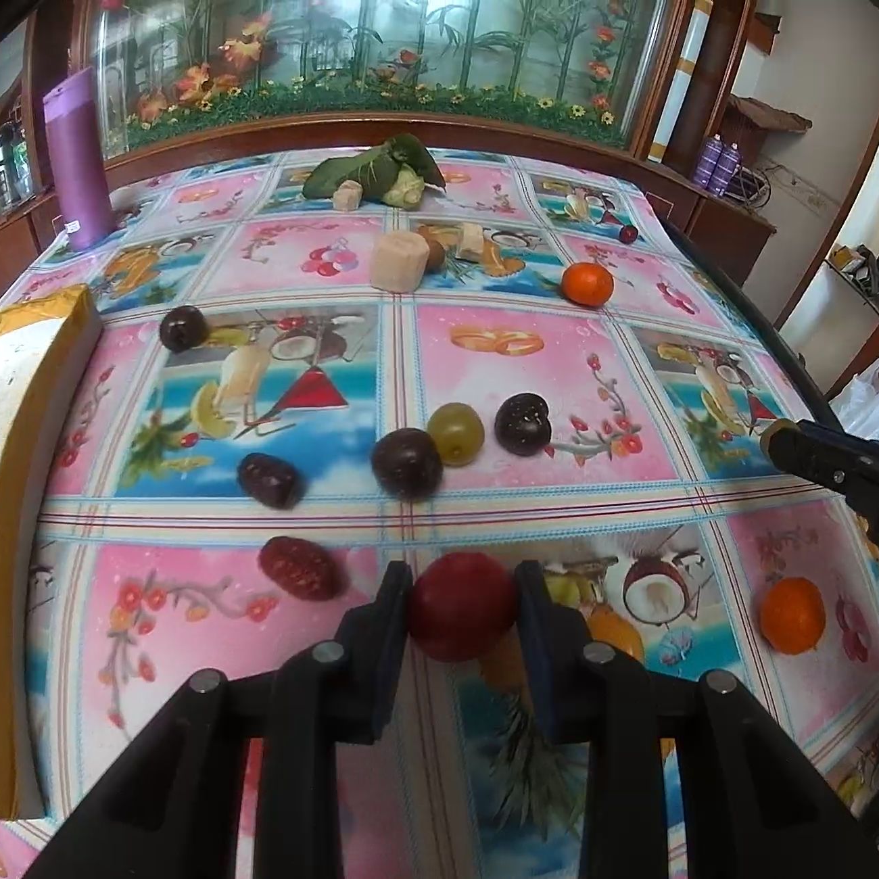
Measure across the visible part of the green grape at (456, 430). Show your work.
True span ~ 2.5 cm
Endpoints: (443, 405), (472, 461)
Apparent span = sqrt((472 - 443)**2 + (461 - 405)**2) = 63 px
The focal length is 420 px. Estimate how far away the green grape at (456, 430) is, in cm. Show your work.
Depth = focal length * true span / apparent span = 420 * 2.5 / 63 = 16.7 cm
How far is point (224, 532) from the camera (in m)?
0.137
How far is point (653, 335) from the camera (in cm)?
26.0
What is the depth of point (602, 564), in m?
0.154
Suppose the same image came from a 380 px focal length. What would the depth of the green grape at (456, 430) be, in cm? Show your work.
Depth = focal length * true span / apparent span = 380 * 2.5 / 63 = 15.1 cm
